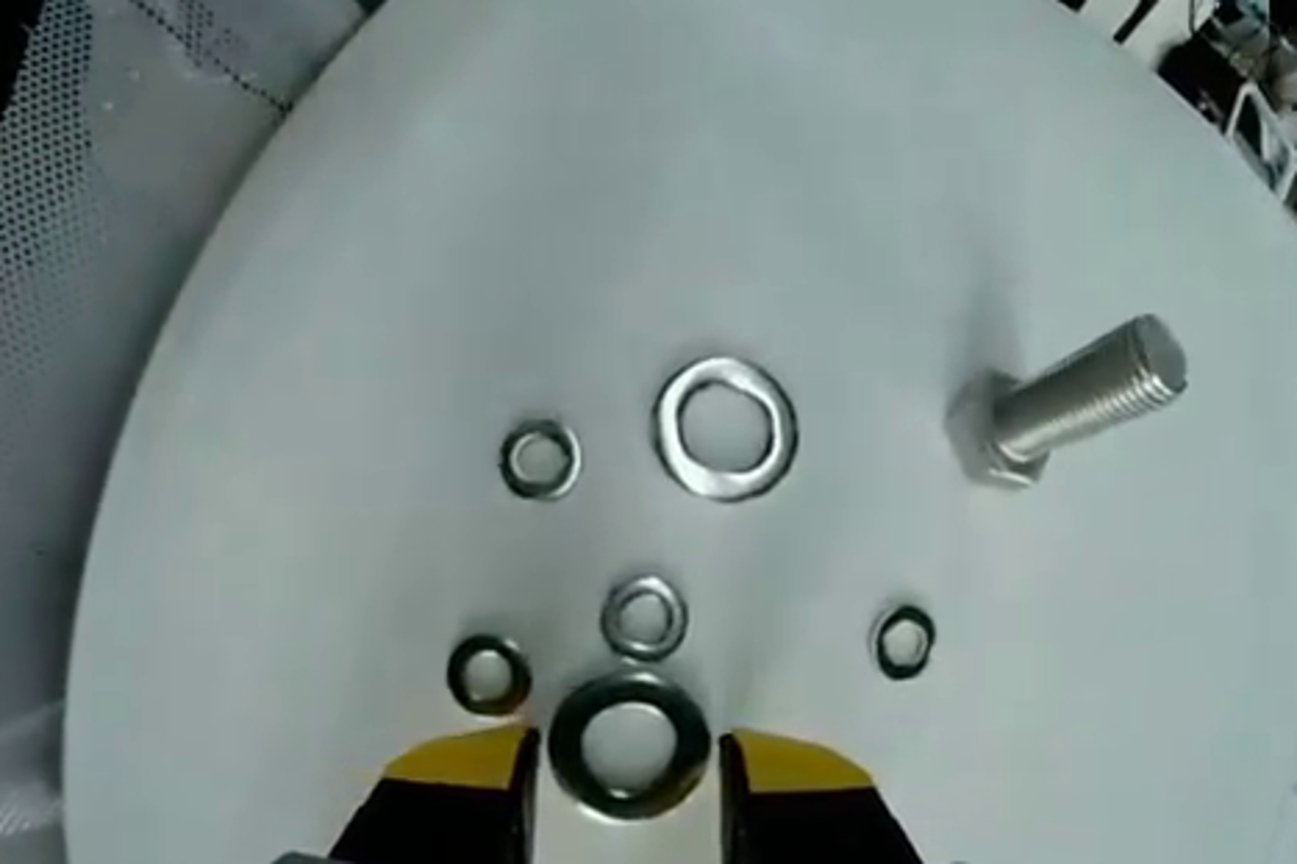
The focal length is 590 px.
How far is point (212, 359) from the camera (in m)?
0.140
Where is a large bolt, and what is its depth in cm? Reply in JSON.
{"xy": [1009, 423], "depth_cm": 11.9}
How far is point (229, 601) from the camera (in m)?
0.126
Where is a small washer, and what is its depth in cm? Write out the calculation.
Pixel: (640, 590)
Endpoints: (601, 618), (687, 618)
Size in pixels = 687 - 601 = 86 px
Real size ≈ 1.9 cm
Depth = focal length · real size / size in pixels = 590 · 1.9 / 86 = 13.0 cm
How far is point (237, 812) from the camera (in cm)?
11.4
